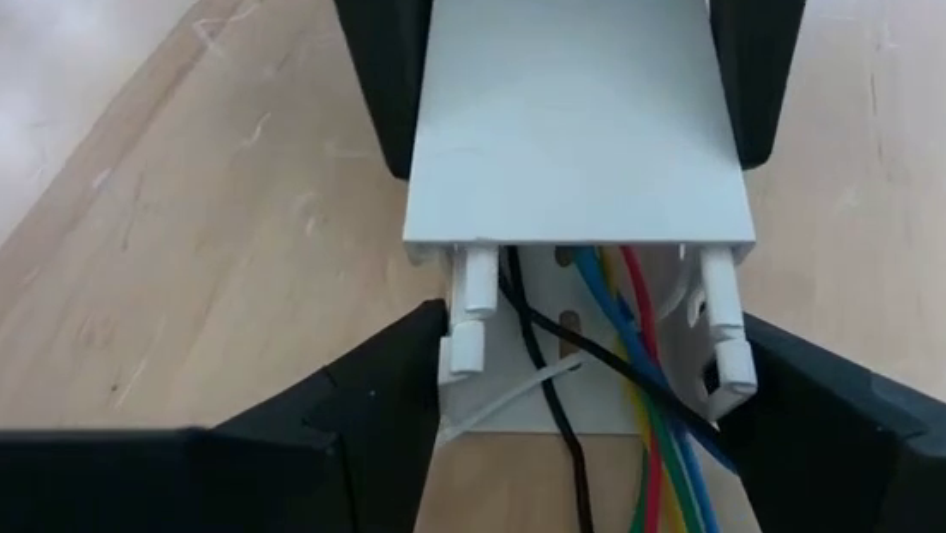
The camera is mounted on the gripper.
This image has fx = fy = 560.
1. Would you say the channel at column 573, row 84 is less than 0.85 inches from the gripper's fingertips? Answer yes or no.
no
